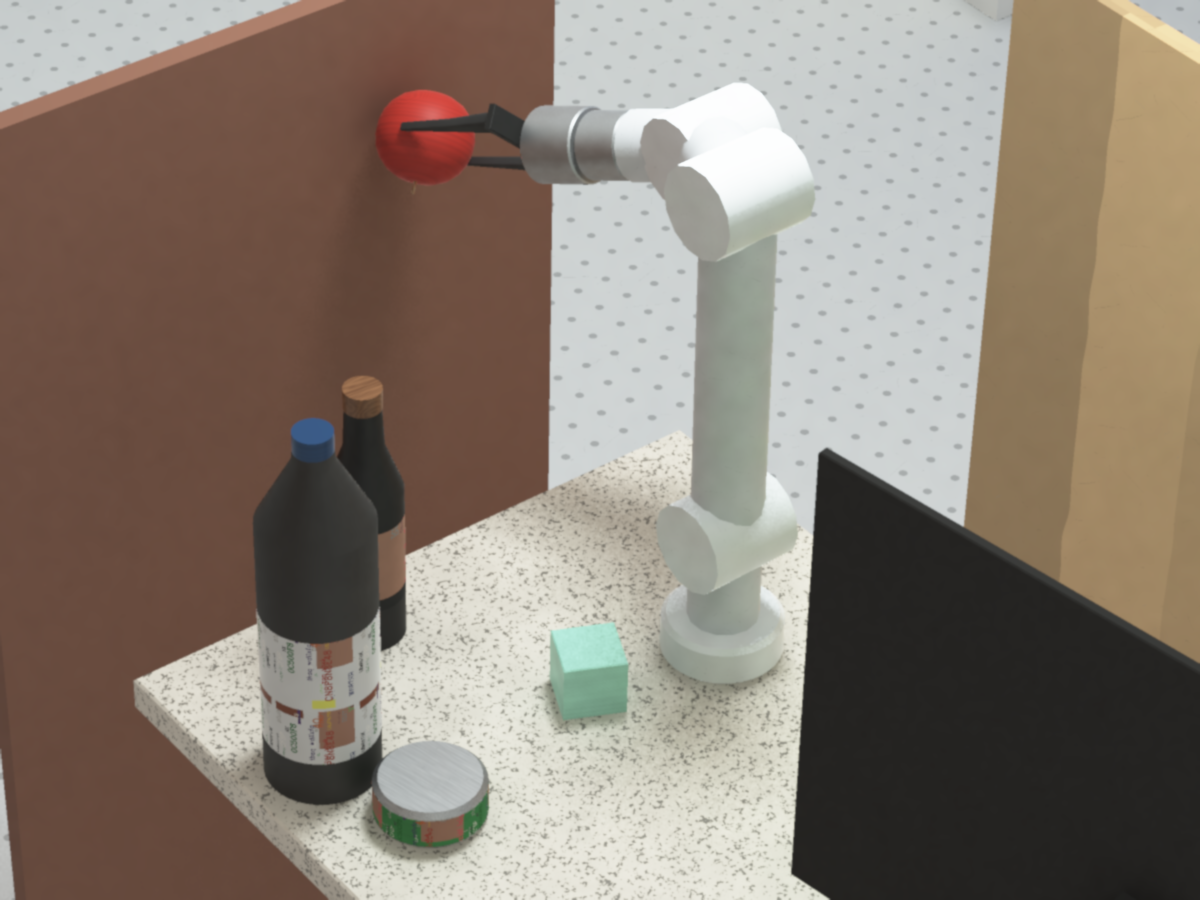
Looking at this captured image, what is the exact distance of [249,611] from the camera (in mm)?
3386

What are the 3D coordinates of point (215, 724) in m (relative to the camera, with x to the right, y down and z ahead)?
(-0.287, 0.205, 3.014)

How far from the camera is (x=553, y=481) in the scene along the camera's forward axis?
4455 mm

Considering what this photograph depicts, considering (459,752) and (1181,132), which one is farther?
(1181,132)

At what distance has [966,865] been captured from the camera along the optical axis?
8.505ft

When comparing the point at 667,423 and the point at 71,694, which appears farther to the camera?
the point at 667,423

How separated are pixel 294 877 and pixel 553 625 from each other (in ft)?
1.970

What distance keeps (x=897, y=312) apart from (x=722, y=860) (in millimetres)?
1886

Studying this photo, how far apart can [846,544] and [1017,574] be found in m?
0.143

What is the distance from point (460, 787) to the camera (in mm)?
2913

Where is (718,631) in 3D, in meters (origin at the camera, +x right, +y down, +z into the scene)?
(0.090, 0.137, 3.050)

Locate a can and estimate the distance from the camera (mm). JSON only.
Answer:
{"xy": [430, 794], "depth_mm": 2906}

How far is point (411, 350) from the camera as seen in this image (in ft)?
10.982

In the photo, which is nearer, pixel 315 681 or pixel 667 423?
pixel 315 681

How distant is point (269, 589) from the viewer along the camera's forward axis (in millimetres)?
2838

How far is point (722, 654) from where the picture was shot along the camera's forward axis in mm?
3039

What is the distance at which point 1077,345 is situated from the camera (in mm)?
3419

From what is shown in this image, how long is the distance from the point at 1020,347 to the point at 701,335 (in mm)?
655
